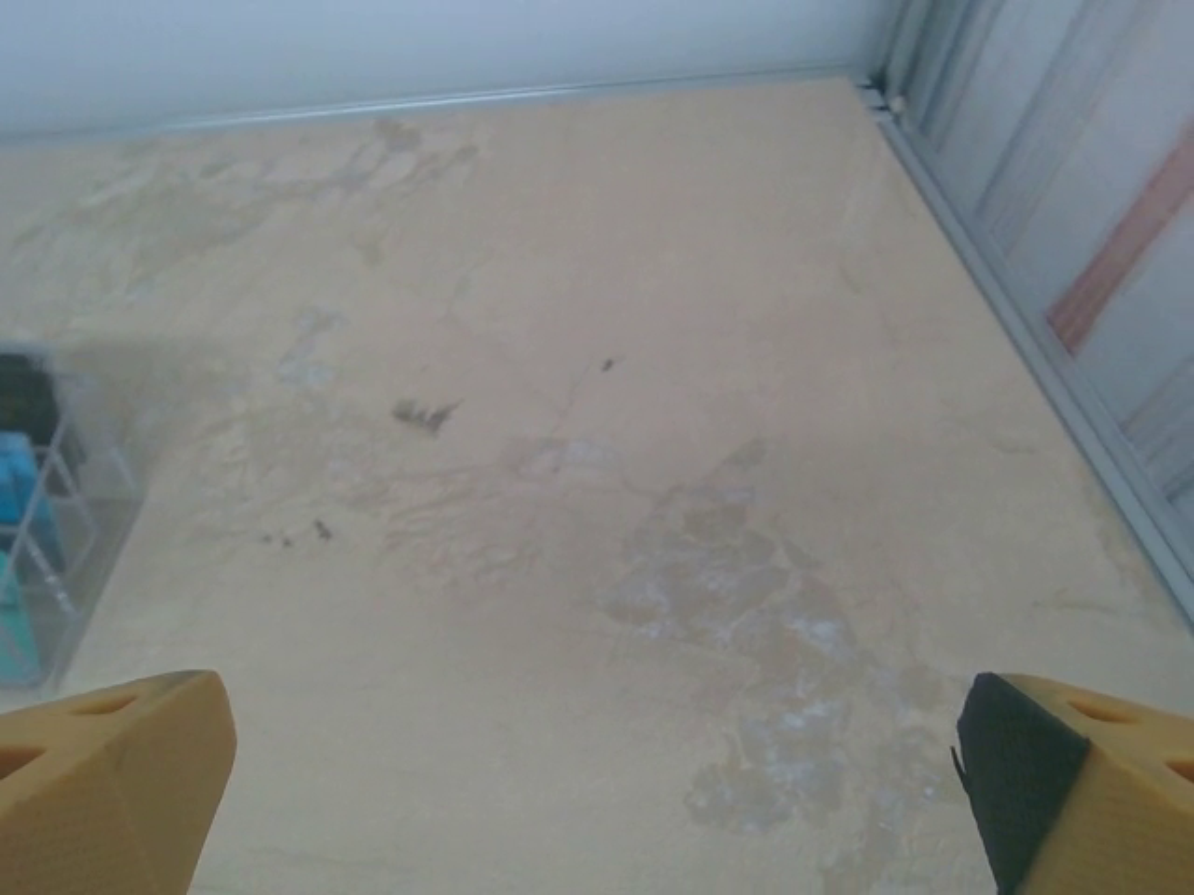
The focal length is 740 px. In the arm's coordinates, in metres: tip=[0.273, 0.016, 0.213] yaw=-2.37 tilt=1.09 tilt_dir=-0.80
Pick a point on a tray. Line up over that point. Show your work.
Tray: pixel (49, 541)
Where the gripper would land: (602, 874)
Error right in the image ≈ -0.223 m
Error up in the image ≈ 0.111 m
Image right, in the arm's axes = (cos(yaw), sin(yaw)) = (cos(-2.37), sin(-2.37)) = (-0.717, -0.697)
Image up, in the arm's axes = (-sin(yaw), cos(yaw)) = (0.697, -0.717)
Move = error right · image right + error up · image up = -0.223 · (-0.717, -0.697) + 0.111 · (0.697, -0.717) = (0.237, 0.076) m
New position = tip + move = (0.273, 0.016) + (0.237, 0.076) = (0.510, 0.092) m
Length of the move = √(0.237² + 0.076²) = 0.249 m
Lined up before moving (within 0.02 m)? 0.249 ≥ 0.02, so no
